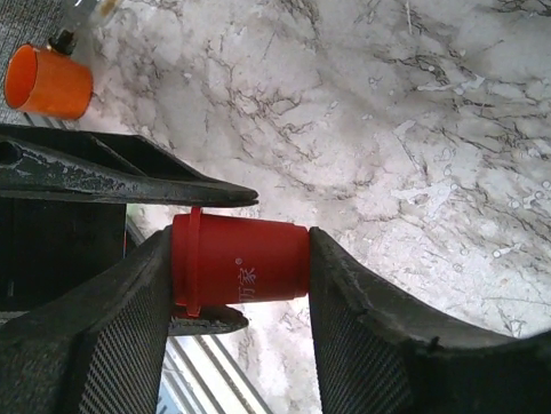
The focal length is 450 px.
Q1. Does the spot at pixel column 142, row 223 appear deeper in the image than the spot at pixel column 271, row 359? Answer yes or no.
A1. Yes

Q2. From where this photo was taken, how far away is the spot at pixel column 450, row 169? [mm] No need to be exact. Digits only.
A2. 334

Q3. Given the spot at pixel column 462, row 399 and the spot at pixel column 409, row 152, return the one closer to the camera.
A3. spot at pixel column 462, row 399

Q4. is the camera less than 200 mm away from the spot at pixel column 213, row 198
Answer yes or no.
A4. Yes

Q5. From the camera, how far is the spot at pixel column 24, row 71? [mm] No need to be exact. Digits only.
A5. 576

